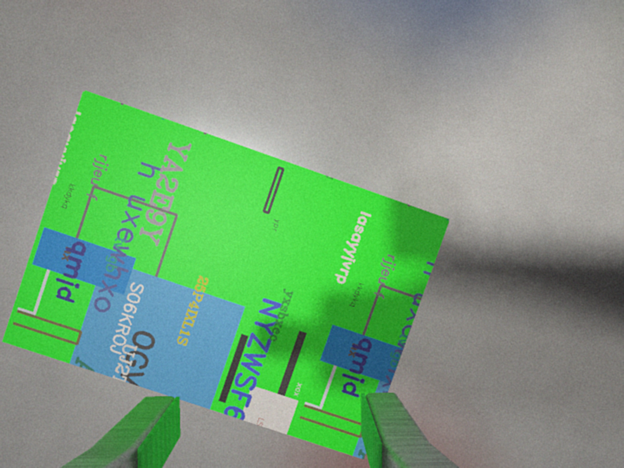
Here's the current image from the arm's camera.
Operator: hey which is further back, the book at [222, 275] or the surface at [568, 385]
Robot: the surface at [568, 385]
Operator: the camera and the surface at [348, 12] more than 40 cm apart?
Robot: no
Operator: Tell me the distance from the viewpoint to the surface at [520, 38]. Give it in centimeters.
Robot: 18.2 cm
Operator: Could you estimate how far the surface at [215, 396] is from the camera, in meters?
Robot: 0.162 m
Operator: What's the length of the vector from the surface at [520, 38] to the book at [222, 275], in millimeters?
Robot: 211 mm
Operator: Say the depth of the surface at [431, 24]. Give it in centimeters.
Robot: 18.0 cm
